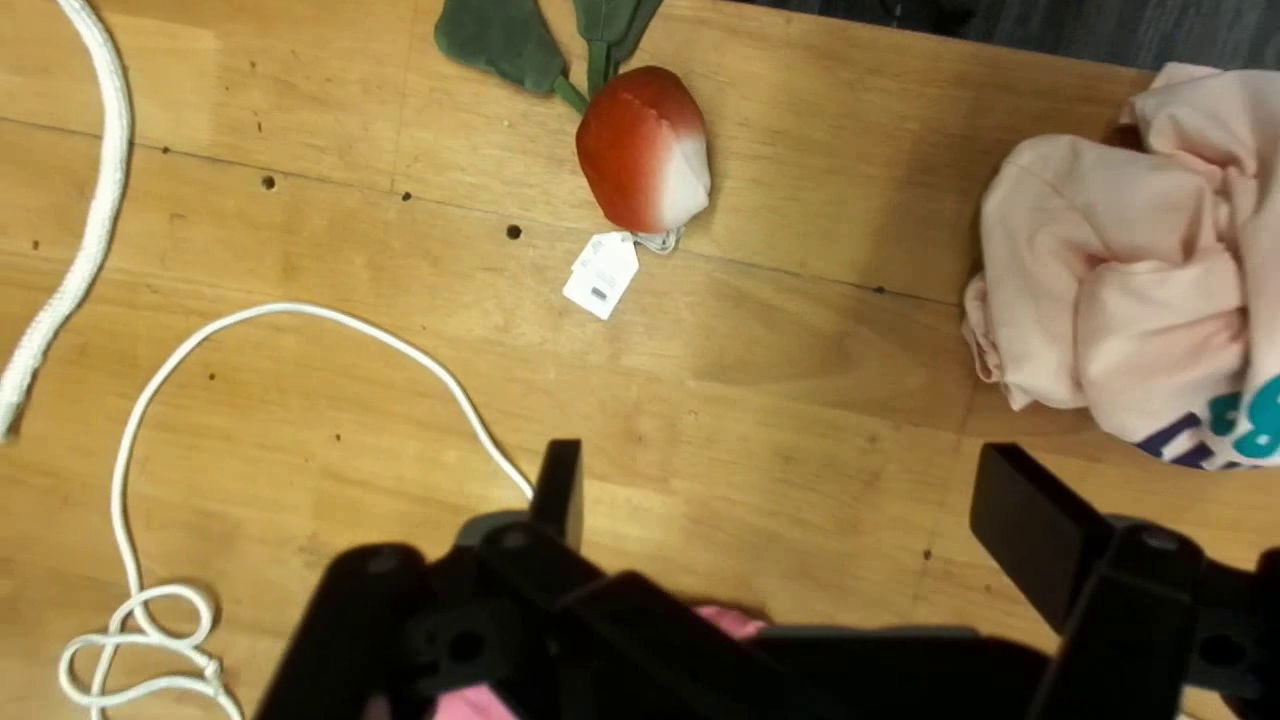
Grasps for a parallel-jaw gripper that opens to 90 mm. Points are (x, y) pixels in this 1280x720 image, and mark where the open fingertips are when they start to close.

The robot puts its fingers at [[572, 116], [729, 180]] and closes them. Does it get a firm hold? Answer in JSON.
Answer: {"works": true}

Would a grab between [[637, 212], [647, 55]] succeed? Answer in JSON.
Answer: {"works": false, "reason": "slips"}

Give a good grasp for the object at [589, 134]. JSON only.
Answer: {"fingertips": [[562, 162], [726, 141]]}

